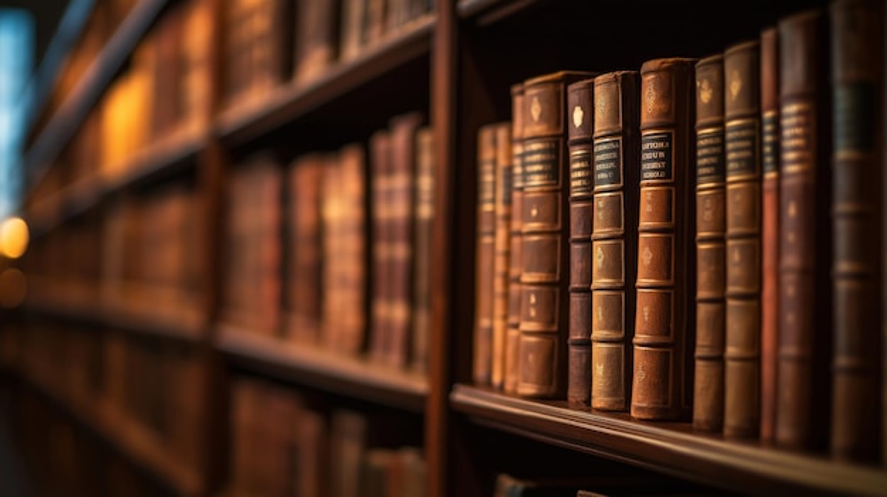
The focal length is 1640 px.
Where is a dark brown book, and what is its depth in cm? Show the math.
Location: (805, 231)
Endpoints: (805, 10), (805, 443)
Apparent size = 443 - 10 = 433 px
Actual size ~ 24.8 cm
Distance from the camera = focal length * actual size / apparent size = 1640 * 24.8 / 433 = 93.9 cm
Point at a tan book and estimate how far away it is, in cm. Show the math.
Location: (710, 244)
Endpoints: (710, 57), (710, 431)
Apparent size = 431 - 57 = 374 px
Actual size ~ 22.7 cm
Distance from the camera = focal length * actual size / apparent size = 1640 * 22.7 / 374 = 99.5 cm
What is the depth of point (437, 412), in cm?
123.0
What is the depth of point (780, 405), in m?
0.942
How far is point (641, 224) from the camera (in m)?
1.036
